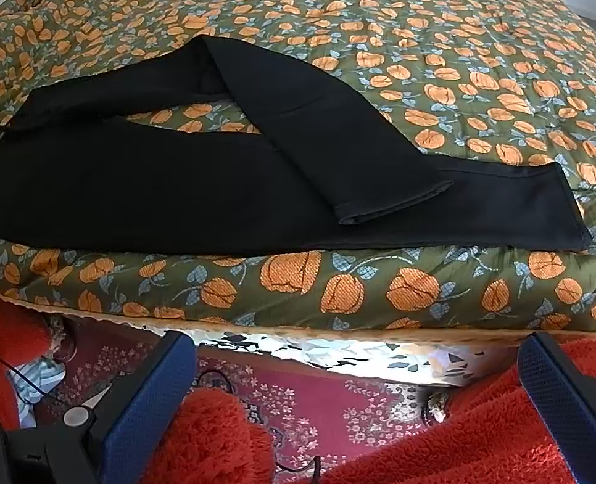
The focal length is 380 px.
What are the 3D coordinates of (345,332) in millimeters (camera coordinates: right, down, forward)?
(39, 77, 314)

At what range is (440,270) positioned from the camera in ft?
0.965

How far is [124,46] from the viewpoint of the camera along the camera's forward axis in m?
0.725

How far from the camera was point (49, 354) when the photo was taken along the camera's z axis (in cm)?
73.2

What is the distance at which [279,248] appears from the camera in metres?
0.328

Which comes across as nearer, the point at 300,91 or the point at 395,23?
the point at 300,91

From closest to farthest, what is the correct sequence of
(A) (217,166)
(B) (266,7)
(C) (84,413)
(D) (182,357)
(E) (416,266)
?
(C) (84,413)
(D) (182,357)
(E) (416,266)
(A) (217,166)
(B) (266,7)

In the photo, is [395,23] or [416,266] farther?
[395,23]

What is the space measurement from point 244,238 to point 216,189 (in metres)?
0.080

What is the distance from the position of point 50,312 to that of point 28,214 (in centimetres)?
14.0

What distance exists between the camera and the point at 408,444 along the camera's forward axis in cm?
20.3

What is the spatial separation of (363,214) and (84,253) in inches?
12.13

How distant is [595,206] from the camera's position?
33.4 cm

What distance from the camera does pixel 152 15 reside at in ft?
2.749

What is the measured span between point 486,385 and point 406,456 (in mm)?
264

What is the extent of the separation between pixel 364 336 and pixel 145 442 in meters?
0.256

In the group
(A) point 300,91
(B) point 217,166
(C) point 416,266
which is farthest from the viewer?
(A) point 300,91

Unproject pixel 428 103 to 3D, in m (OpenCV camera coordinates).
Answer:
(0.177, -0.192, 0.477)

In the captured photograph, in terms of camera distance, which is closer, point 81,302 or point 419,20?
point 81,302

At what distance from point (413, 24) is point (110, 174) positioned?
624mm

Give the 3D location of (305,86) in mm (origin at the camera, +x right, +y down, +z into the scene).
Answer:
(6, -212, 488)

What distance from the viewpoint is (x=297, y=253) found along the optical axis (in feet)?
1.044

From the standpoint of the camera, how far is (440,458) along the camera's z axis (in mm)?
183
